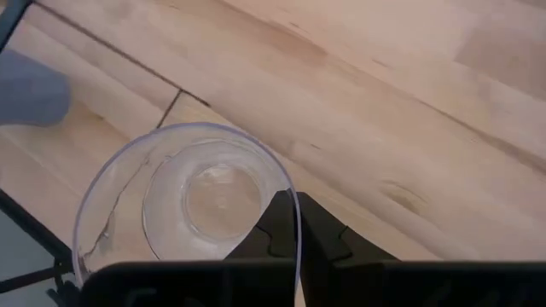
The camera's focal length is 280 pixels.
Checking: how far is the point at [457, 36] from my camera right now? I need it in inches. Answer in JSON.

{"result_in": 10}

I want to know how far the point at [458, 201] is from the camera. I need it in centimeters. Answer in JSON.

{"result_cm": 24}

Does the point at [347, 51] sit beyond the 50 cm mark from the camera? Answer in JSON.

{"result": false}

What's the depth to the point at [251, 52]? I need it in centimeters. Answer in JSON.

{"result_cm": 29}

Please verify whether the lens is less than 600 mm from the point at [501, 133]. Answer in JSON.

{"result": true}

